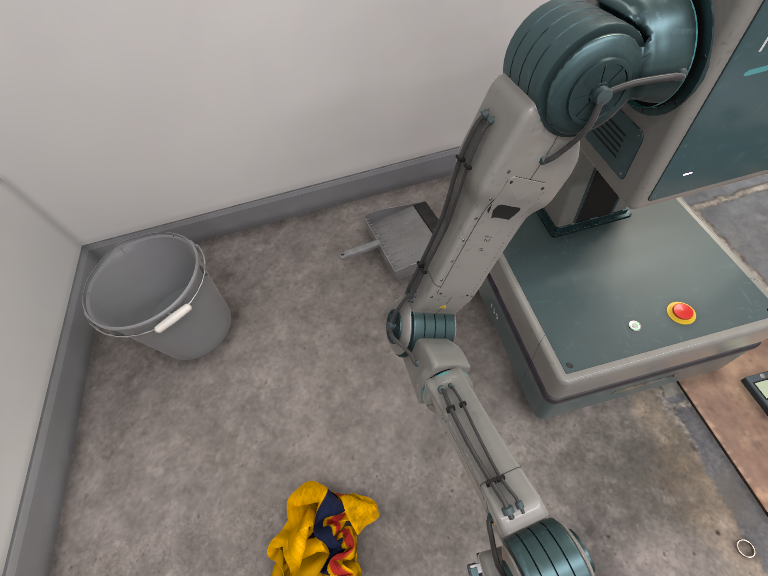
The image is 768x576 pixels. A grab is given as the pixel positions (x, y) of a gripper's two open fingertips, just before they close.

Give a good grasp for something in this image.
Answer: [[666, 303], [696, 323]]

